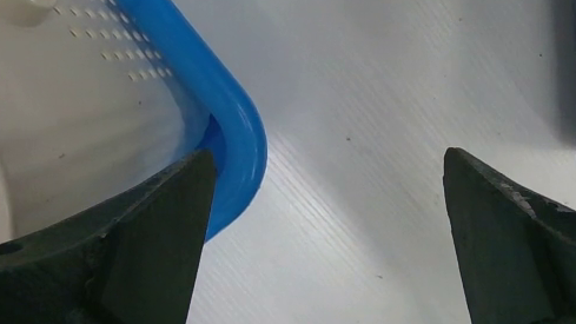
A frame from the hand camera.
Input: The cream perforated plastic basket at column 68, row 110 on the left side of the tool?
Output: yes
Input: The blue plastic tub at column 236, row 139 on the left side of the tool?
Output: yes
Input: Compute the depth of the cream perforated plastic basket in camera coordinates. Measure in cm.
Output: 14.2
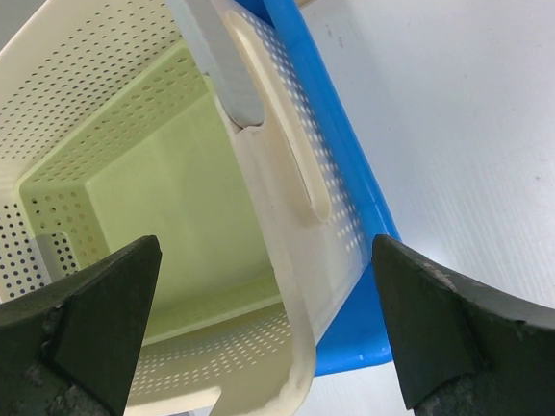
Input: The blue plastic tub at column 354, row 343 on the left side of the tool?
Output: no
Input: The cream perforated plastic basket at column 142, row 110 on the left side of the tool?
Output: yes
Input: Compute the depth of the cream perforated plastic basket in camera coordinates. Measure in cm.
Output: 36.9
